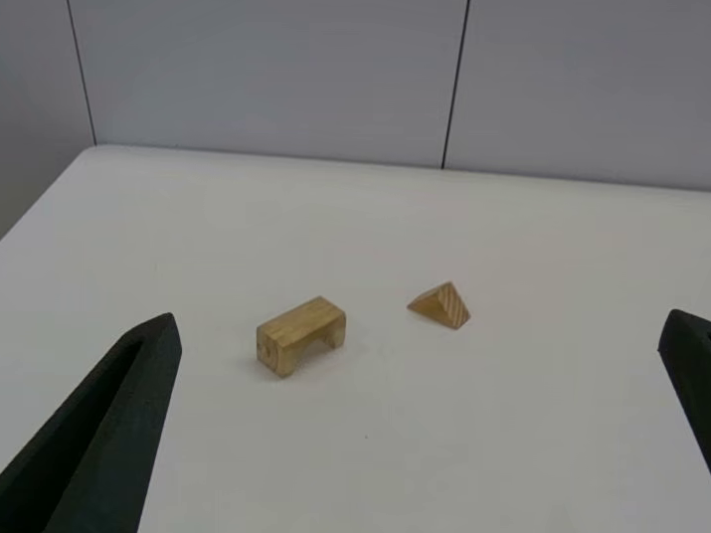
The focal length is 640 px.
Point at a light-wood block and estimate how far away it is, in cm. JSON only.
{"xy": [313, 322], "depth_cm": 44.8}
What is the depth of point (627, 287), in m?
0.577
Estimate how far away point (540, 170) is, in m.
0.743
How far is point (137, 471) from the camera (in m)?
0.098
